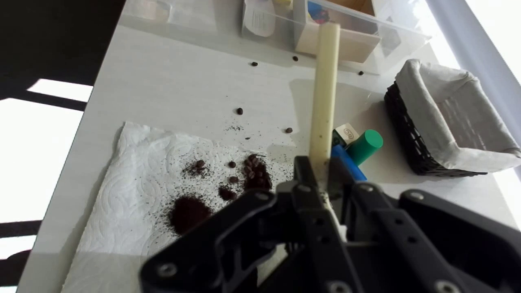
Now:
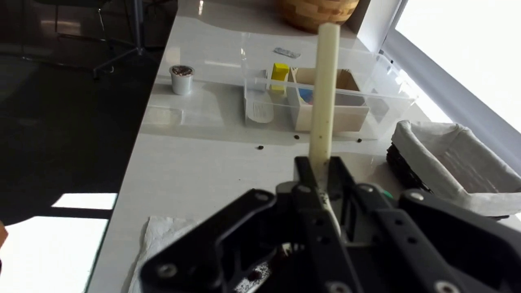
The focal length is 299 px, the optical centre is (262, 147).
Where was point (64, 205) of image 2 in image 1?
[38, 91]
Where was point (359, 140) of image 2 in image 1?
[360, 72]
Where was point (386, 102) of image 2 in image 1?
[399, 35]
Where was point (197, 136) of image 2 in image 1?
[185, 40]
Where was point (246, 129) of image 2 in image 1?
[242, 40]
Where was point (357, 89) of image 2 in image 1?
[372, 14]
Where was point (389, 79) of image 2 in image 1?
[409, 9]
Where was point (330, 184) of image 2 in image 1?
on the gripper
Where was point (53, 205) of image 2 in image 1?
[28, 89]
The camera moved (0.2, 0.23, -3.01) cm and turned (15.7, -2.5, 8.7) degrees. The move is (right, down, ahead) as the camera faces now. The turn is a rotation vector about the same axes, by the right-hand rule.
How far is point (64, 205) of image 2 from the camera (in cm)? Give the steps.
Same point in image 1: (38, 91)
Lens distortion: small
Without the rotation = (38, 91) rotated by (-15.7, 2.5, -8.7) degrees = (58, 206)
Parallax in x = 58 - 64 = -6 px, too small to triangulate
Depth by eye: about 126.3 cm
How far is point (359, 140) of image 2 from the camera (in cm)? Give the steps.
Same point in image 1: (360, 72)
Lens distortion: small
Without the rotation = (360, 72) rotated by (-15.7, 2.5, -8.7) degrees = (365, 140)
Parallax in x = 365 - 359 = 6 px, too small to triangulate
Depth by eye: about 60.3 cm
